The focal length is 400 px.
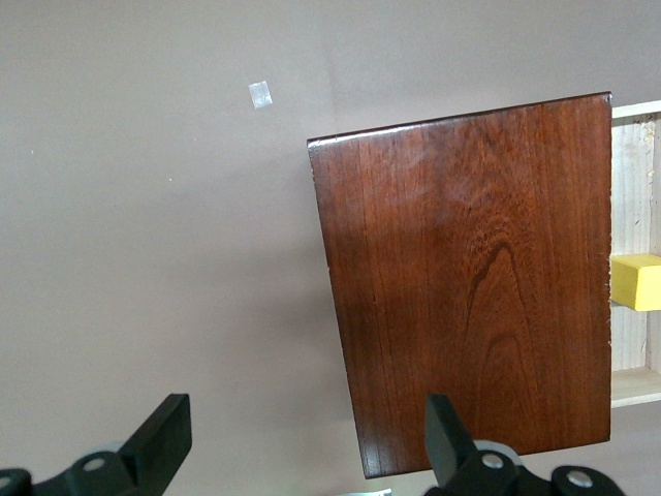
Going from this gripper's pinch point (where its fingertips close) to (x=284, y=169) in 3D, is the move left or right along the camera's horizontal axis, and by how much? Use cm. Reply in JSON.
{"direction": "left", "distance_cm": 5.6}

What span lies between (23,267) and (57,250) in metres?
0.057

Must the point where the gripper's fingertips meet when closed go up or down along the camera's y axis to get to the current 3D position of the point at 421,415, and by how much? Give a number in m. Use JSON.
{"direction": "down", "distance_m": 0.099}

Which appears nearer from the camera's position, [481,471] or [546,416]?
[481,471]

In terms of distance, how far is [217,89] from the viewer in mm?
515

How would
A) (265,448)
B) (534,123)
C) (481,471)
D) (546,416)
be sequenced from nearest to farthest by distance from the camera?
(481,471), (534,123), (546,416), (265,448)

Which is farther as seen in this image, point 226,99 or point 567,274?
point 226,99

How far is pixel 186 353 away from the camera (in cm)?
59.9

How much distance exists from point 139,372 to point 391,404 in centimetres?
41.4

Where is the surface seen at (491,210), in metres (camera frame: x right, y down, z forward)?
(0.137, -0.037, 0.349)

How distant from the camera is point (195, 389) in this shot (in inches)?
24.14

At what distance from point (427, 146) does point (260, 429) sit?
51.1 centimetres

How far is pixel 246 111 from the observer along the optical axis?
0.522 m

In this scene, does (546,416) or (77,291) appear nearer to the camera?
(546,416)

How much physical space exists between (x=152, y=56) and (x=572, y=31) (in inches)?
21.14

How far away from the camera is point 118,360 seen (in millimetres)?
600

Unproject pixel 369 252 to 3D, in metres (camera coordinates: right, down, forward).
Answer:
(0.031, 0.000, 0.355)

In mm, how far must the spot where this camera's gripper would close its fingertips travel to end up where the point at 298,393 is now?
481

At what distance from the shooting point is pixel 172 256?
565 mm

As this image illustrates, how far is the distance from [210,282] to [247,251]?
0.072 meters

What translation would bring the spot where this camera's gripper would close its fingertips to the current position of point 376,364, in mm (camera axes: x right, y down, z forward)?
(51, 44, 216)

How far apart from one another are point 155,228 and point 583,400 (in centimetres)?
55.2

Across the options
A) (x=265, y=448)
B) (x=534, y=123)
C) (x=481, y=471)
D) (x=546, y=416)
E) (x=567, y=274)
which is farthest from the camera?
(x=265, y=448)

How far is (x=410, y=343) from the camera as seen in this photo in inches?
14.82

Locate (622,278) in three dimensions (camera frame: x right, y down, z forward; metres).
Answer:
(0.313, 0.028, 0.430)

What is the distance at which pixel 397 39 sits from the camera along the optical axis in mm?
505

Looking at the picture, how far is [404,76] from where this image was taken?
51.6 centimetres
